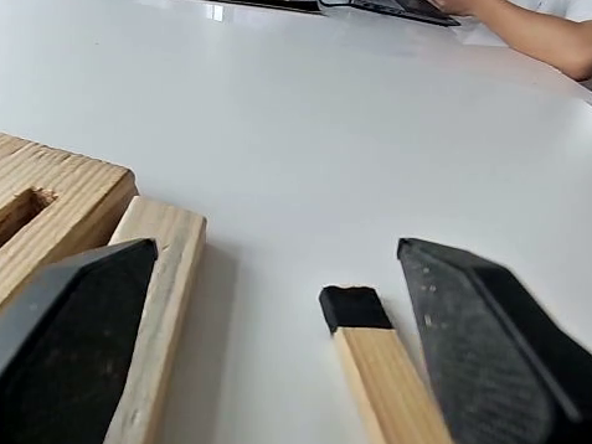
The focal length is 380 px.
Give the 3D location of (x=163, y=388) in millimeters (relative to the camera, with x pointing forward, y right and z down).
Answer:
(112, -40, 50)

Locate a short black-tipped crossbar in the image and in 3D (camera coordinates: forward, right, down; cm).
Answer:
[394,396], at (12.5, 3.3, 5.8)

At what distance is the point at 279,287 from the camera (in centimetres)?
16.9

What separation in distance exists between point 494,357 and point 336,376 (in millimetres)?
90

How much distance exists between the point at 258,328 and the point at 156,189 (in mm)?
102

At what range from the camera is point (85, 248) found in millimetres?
143

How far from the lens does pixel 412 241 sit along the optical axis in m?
0.098

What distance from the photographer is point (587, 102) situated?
1.616 ft

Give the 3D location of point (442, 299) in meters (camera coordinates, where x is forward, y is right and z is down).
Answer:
(0.078, 0.030, 0.016)

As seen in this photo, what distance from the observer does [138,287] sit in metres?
0.090

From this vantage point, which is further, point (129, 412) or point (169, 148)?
point (169, 148)

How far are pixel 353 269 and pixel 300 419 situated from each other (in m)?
0.077

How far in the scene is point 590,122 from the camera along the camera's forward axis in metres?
0.410

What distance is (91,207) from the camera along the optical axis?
14.8cm

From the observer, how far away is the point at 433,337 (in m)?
0.082

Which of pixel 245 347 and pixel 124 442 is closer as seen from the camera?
pixel 124 442

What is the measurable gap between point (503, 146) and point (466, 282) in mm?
301

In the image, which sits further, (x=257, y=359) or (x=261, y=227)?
(x=261, y=227)
